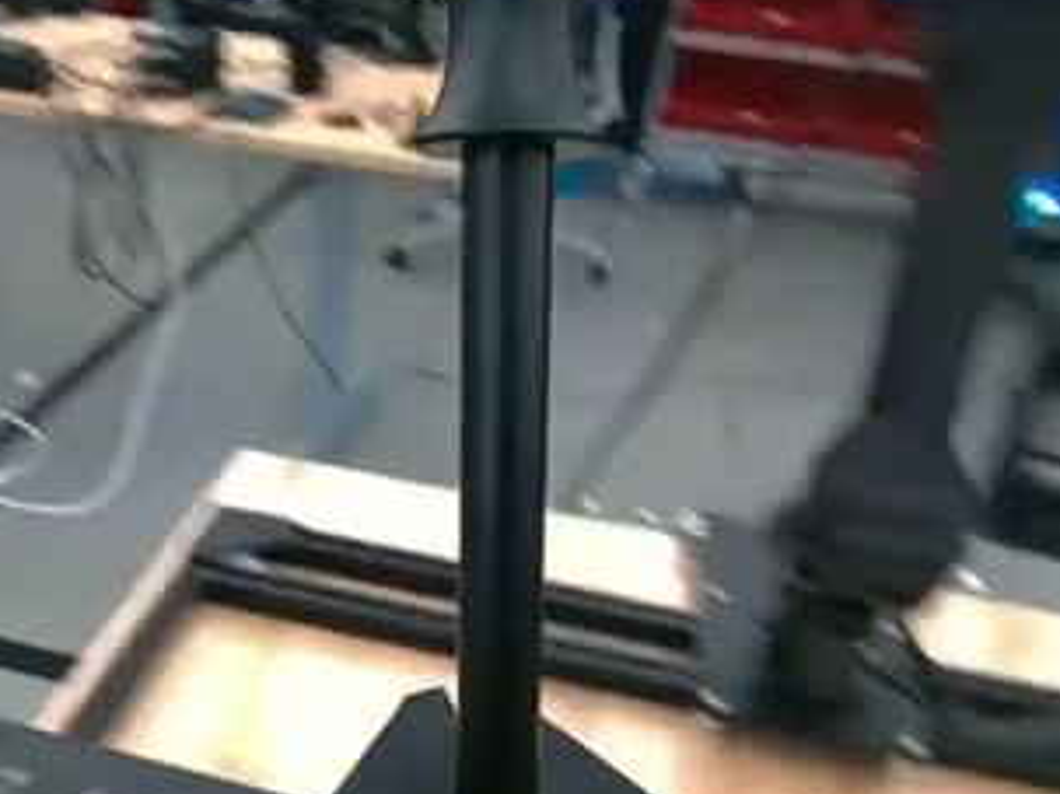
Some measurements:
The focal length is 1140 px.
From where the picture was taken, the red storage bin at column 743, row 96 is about 4135 mm away.
